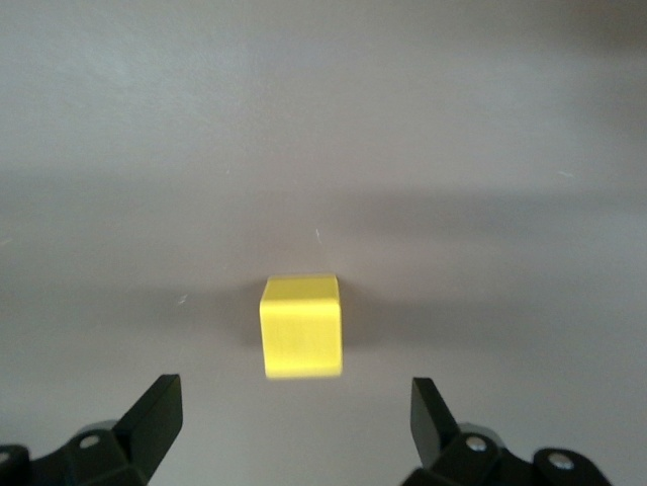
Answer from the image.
Along its longest axis, how long is the yellow block?

0.07 meters

From this photo, how wide is the yellow block?

0.05 meters

At what distance from the camera does the yellow block appear?

0.24 meters

